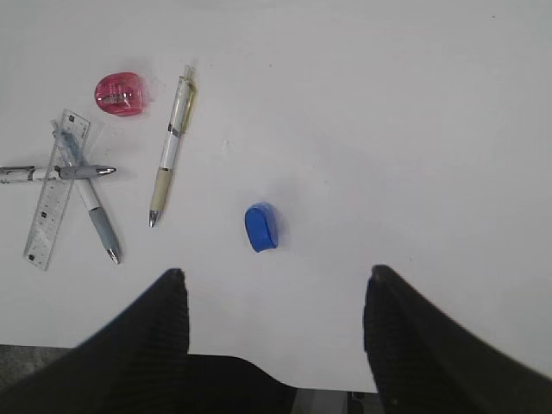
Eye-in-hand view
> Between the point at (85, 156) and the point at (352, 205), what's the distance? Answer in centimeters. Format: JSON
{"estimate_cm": 25.5}
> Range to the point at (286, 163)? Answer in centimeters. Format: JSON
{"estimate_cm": 37.0}
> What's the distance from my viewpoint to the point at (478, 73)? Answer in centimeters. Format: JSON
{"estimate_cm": 34.0}
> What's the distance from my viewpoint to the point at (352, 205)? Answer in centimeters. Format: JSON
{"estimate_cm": 36.0}
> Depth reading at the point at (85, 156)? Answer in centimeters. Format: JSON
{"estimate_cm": 40.6}
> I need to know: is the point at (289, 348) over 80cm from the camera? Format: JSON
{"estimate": false}
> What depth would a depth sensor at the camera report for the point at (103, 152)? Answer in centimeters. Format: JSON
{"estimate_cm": 40.2}
